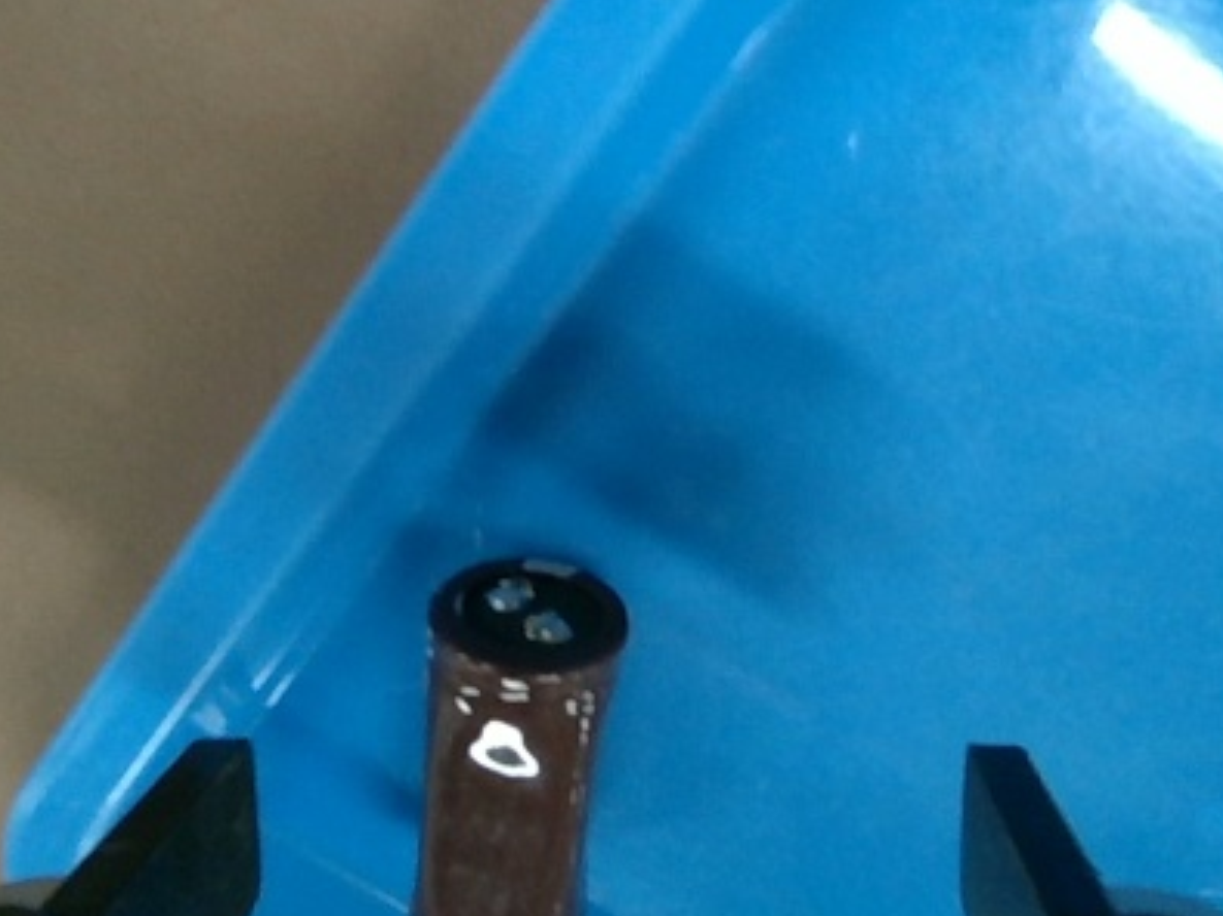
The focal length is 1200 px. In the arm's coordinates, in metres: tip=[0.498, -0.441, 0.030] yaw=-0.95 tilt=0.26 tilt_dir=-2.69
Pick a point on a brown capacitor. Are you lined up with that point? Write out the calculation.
Brown capacitor: pixel (512, 790)
Spot straight below the gripper: (630, 668)
Offset right in the picture ≈ -0.015 m
Offset up in the picture ≈ -0.002 m
Picture right, in the arm's axes = (cos(yaw), sin(yaw)) = (cos(-0.95), sin(-0.95)) = (0.582, -0.813)
Picture up, in the arm's axes = (-sin(yaw), cos(yaw)) = (0.813, 0.582)
Move = offset right · picture right + offset up · picture up = -0.015 · (0.582, -0.813) + (-0.002) · (0.813, 0.582) = (-0.010, 0.011) m
Goal = tip + move = (0.498, -0.441) + (-0.010, 0.011) = (0.488, -0.430) m
Length of the move = √((-0.010)² + 0.011²) = 0.015 m
Lined up (within 0.02 m)? 0.015 < 0.02, so yes
